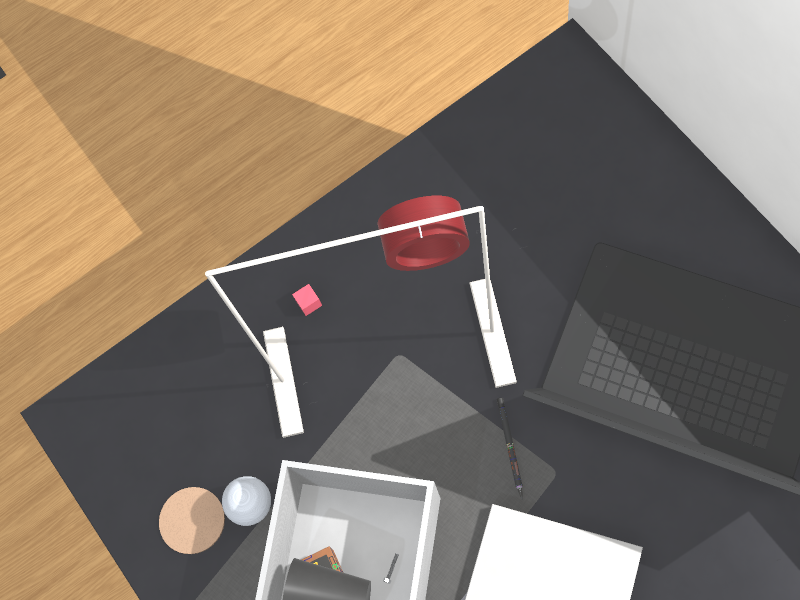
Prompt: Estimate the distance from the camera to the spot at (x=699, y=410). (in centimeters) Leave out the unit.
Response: 166

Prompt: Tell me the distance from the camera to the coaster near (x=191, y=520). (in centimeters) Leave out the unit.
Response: 169

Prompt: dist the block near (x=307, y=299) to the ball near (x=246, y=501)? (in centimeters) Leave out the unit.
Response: 31

